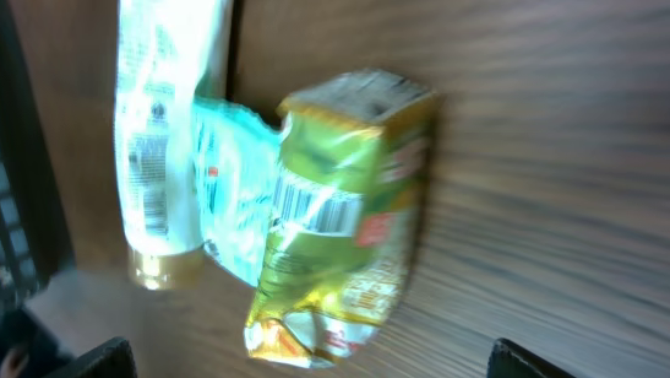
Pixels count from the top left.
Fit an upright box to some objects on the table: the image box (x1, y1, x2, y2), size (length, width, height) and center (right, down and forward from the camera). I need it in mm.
1. green snack packet: [245, 70, 437, 367]; [127, 45, 61]; [5, 21, 166] mm

